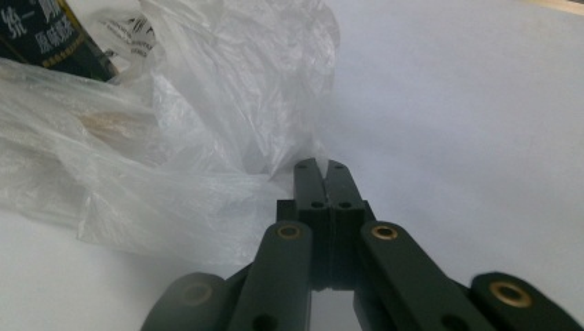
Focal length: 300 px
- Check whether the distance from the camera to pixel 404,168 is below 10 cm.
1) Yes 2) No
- 2
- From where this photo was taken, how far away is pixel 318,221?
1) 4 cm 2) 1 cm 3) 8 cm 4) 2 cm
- 3
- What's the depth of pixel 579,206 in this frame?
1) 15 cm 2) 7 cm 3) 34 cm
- 1
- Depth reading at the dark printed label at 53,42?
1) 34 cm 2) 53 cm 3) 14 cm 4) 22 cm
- 3
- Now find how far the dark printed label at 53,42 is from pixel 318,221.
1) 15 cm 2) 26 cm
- 1
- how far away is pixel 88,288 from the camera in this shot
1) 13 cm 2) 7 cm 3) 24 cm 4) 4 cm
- 1
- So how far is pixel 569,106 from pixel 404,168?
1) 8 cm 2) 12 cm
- 2
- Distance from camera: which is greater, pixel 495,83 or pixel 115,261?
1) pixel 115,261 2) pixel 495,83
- 2
